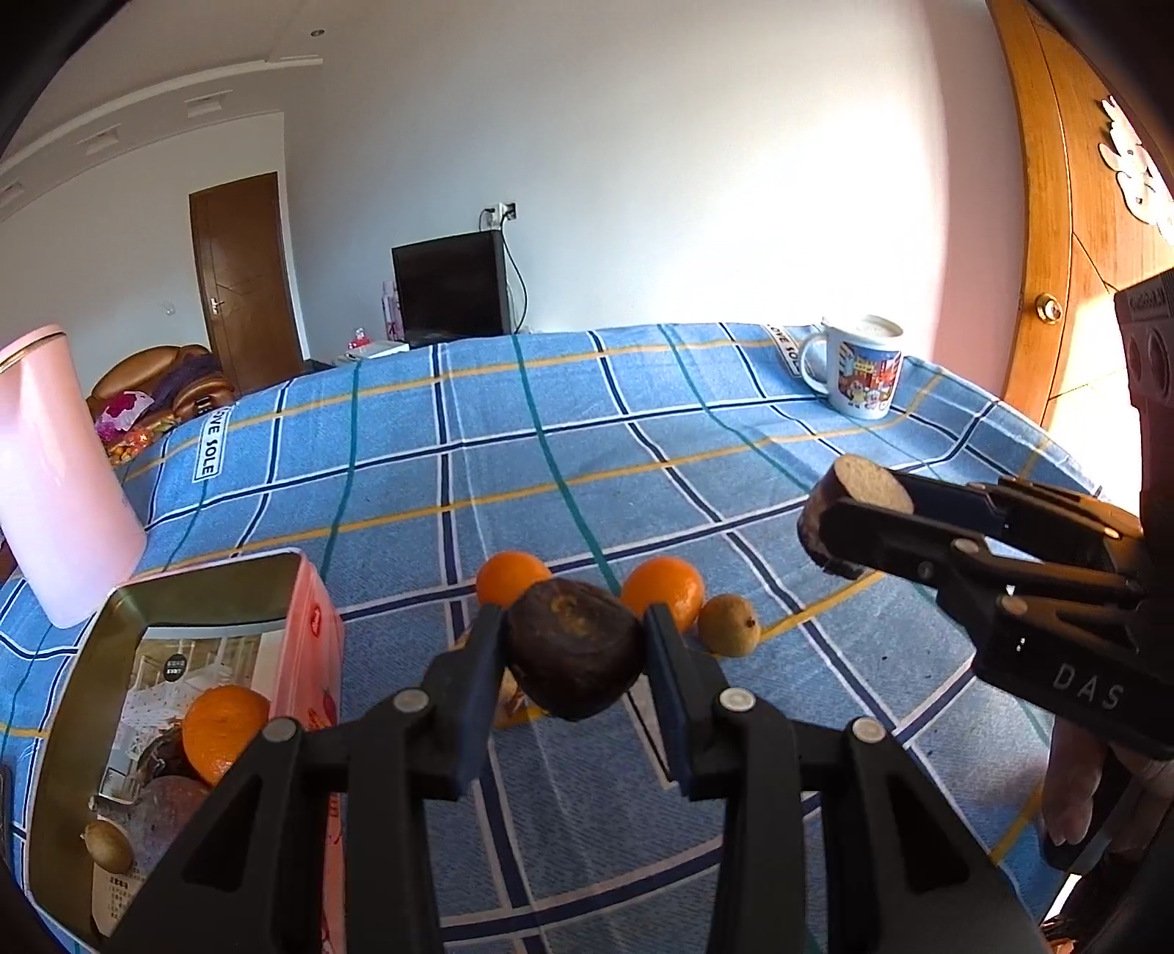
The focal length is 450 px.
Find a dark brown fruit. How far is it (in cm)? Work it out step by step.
Location: (577, 643)
Edges: (521, 596), (620, 695)
Size in the image = √((620 − 521)² + (695 − 596)²) = 140 px
True size ≈ 3.5 cm
Distance = focal length × true size ÷ size in the image = 450 × 3.5 ÷ 140 = 11.2 cm
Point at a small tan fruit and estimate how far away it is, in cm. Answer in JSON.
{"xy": [727, 624], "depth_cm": 17.0}
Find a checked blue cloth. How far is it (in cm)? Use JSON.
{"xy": [596, 452], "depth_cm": 33.7}
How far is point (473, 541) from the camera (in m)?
0.25
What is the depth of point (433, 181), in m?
1.63
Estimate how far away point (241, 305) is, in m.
2.96
